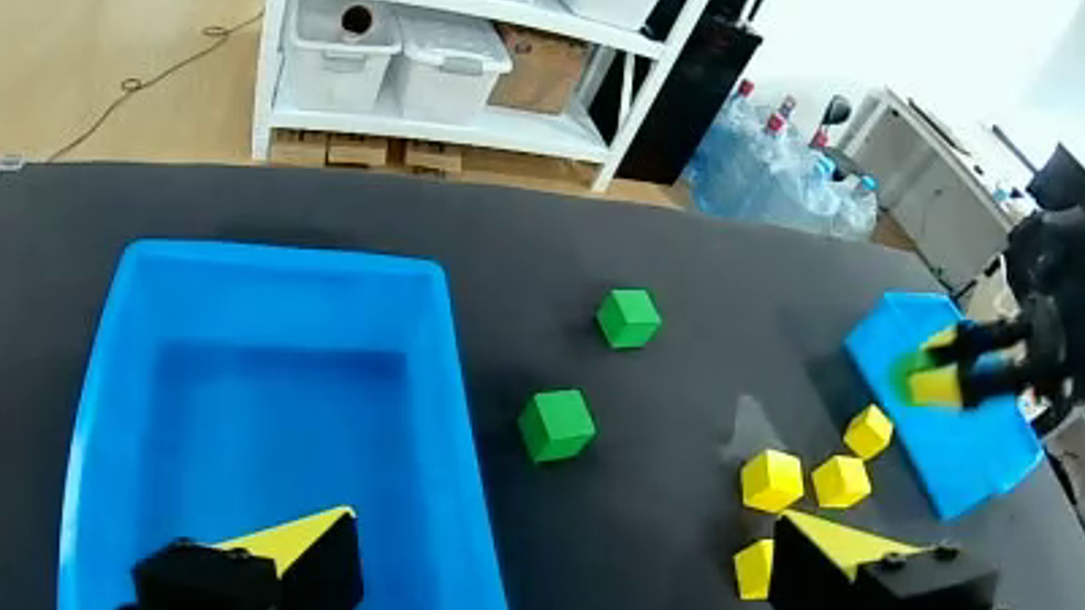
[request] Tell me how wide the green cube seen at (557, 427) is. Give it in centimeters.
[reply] About 4.0 cm, judging by the image.
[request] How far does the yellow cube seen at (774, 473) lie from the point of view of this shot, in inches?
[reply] About 13.6 in from the camera.
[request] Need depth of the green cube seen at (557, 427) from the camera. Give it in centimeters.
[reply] About 31.2 cm from the camera.
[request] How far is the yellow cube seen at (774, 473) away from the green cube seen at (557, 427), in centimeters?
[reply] Somewhere around 15.1 cm.
